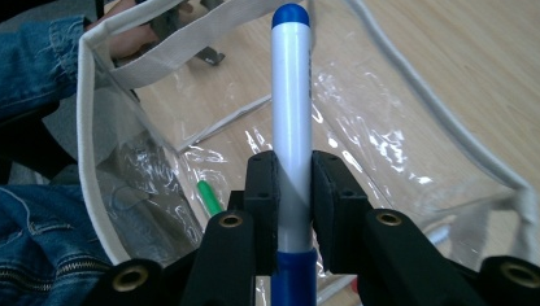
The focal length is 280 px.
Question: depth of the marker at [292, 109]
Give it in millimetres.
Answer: Approximately 113 mm.

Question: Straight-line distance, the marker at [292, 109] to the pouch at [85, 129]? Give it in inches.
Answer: Approximately 4.7 in.

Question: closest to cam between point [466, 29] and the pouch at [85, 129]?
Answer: The pouch at [85, 129].

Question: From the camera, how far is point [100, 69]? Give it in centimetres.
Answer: Approximately 18.7 cm.

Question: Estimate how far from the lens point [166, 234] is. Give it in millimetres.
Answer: Approximately 361 mm.

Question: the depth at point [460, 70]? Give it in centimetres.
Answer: Approximately 39.1 cm.

